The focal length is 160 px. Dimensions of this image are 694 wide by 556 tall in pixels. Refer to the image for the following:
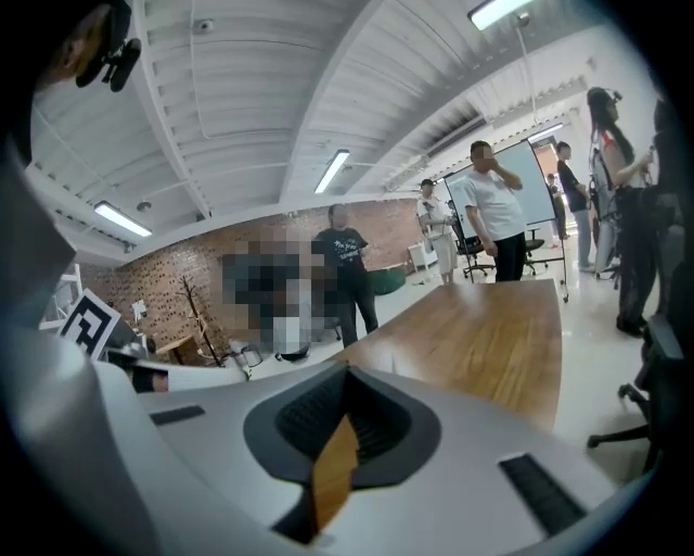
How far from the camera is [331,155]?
2.578 m

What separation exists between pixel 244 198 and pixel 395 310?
11.741 feet

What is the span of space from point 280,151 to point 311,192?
61.77 inches

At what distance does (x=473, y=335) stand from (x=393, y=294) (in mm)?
3213

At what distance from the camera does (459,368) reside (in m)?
0.304

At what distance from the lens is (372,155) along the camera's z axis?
2878 millimetres

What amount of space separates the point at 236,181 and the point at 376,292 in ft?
11.961

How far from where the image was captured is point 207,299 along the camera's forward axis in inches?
97.23

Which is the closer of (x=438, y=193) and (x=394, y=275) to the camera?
(x=394, y=275)

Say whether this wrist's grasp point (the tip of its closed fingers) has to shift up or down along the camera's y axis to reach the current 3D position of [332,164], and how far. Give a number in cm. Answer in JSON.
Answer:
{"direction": "up", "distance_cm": 171.9}

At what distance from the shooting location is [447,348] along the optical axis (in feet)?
1.273

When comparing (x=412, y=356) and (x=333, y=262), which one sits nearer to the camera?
(x=412, y=356)

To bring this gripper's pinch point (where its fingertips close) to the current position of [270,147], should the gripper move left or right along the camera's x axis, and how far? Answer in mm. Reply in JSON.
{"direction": "left", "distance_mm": 1062}

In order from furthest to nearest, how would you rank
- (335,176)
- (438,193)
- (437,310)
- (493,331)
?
(438,193)
(335,176)
(437,310)
(493,331)

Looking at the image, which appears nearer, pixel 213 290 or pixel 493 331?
pixel 493 331

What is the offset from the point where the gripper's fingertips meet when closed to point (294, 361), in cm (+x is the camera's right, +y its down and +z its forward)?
(-71.9, 114.3, 197.7)

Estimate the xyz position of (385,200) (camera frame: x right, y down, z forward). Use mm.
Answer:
(1169, -2245, 4584)

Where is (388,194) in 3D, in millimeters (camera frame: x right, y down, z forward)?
(1304, -2479, 4672)

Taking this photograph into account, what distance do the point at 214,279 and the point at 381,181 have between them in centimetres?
470.5

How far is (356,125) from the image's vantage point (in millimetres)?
1970

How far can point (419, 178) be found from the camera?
14.591 feet

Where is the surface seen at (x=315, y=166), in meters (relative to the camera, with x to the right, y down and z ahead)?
(-0.594, -2.059, 2.749)

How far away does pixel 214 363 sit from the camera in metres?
2.384

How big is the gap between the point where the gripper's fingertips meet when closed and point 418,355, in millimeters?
402

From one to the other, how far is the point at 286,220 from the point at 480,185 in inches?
129.33

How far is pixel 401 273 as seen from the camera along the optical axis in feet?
12.651

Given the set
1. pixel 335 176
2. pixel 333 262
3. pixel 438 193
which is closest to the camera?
pixel 333 262
